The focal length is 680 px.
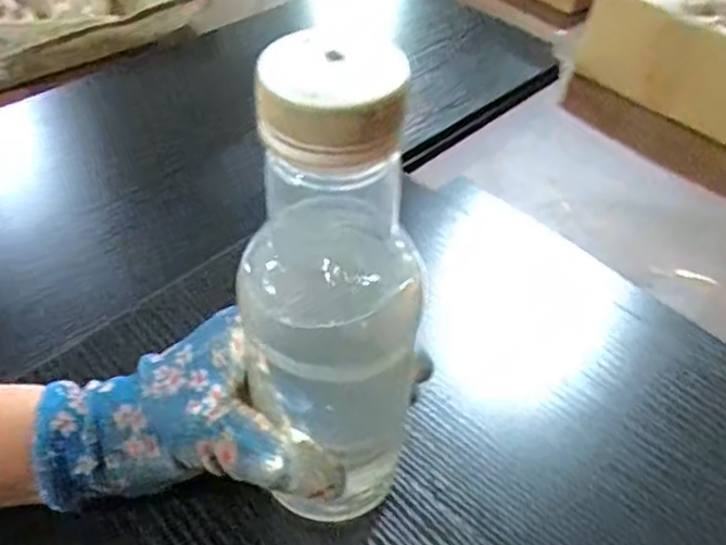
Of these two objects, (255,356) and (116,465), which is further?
(116,465)

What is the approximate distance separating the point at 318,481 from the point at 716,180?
691 millimetres

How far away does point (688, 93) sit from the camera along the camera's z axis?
0.746m

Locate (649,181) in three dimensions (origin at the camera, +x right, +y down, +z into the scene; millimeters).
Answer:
(315, -100, 743)

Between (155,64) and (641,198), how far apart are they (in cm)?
63.4

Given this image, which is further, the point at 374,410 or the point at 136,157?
the point at 136,157

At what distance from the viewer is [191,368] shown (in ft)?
0.898

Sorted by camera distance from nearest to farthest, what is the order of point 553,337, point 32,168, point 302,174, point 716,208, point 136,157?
point 302,174, point 553,337, point 716,208, point 32,168, point 136,157

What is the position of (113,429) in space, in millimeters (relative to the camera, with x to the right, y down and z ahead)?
(-100, 63, 269)

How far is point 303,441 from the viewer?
0.251m

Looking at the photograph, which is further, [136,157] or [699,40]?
[136,157]

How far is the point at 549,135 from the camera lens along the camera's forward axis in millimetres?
770

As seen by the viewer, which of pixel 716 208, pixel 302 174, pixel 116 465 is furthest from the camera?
pixel 716 208

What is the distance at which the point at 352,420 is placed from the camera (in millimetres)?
254

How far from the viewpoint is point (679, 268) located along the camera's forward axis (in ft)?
2.136

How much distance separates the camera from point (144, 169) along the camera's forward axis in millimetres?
1069

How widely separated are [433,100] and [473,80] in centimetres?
6.4

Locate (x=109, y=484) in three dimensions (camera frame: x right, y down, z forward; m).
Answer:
(-0.104, 0.087, 0.277)

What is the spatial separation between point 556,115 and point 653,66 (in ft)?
0.376

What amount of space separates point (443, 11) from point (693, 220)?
56.4cm

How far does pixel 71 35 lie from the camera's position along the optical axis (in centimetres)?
76.7

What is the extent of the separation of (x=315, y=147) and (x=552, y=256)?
31.5cm

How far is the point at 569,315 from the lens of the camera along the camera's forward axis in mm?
454
